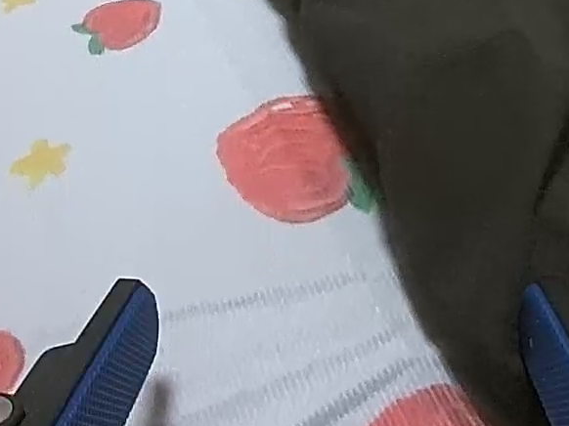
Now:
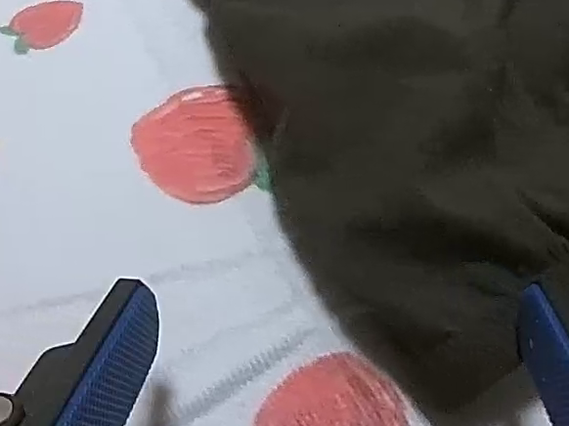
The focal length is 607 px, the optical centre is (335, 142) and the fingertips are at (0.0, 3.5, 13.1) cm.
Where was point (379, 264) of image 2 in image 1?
[467, 286]
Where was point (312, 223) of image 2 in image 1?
[408, 245]
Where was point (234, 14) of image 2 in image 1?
[320, 18]
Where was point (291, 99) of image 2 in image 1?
[381, 111]
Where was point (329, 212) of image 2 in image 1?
[422, 232]
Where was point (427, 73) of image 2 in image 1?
[511, 81]
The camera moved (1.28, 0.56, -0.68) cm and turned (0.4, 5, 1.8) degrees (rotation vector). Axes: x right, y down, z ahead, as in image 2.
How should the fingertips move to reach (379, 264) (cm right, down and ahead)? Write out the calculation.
Match in image 1: (467, 286)
Lens distortion: too large to triangulate
Depth ≈ 13.7 cm
Right of the camera = (x - centre x) * depth / focal length = (379 - 335) * 13.7 / 607 = 1.0 cm
Down from the camera = (y - centre y) * depth / focal length = (264 - 142) * 13.7 / 607 = 2.8 cm
From the fingertips = (right, down, depth) - fingertips = (1.0, 2.8, 13.7) - (0.0, 3.5, 13.1) = (1.0, -0.7, 0.6) cm
Is that point where the fingertips would close? maybe
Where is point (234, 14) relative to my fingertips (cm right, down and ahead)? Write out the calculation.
Match in image 1: (320, 18)
Lens distortion: too large to triangulate
Depth ≈ 18.7 cm
Right of the camera ≈ -3.2 cm
Down from the camera ≈ -4.1 cm
From the fingertips = (right, down, depth) - fingertips = (-3.2, -4.1, 18.7) - (0.0, 3.5, 13.1) = (-3.2, -7.6, 5.6) cm
Is that point where the fingertips would close? no
